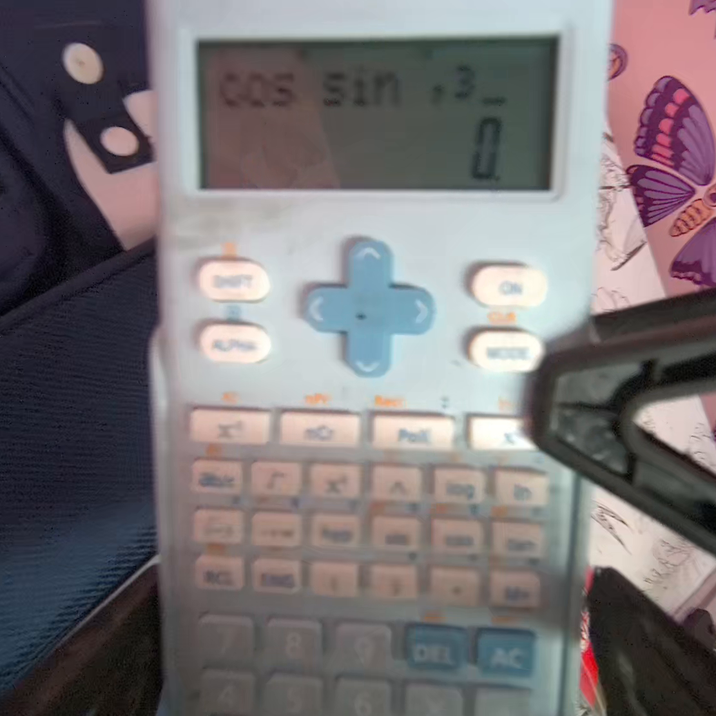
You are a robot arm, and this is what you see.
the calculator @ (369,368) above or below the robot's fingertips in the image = above
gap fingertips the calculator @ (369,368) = 54 millimetres
